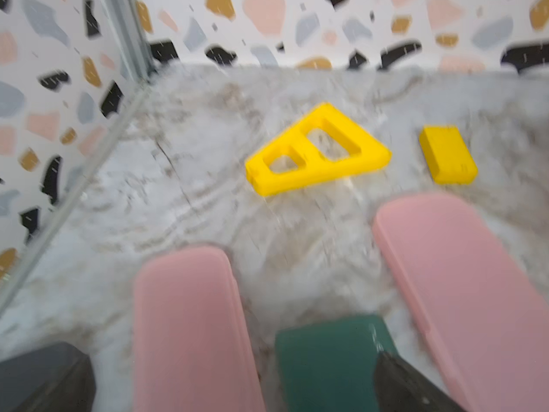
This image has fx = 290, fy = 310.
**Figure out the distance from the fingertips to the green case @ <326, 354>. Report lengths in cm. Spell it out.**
ten centimetres

